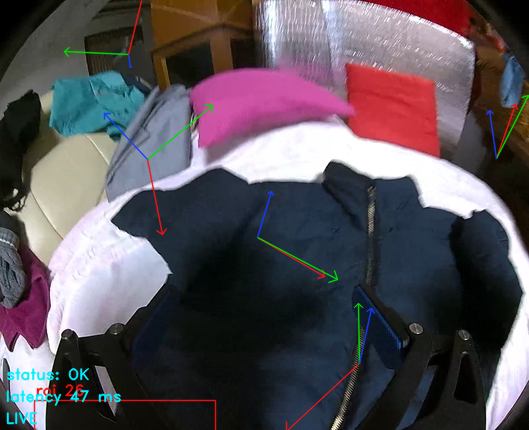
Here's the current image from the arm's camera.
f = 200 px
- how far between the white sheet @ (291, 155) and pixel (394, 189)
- 0.20 m
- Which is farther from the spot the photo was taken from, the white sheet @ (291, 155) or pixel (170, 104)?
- pixel (170, 104)
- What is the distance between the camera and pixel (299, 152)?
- 0.37 m
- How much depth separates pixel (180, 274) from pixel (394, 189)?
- 0.06 m
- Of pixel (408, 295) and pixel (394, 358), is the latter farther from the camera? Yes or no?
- no
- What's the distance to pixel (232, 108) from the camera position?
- 0.37 m
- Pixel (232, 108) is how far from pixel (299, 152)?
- 0.17 m
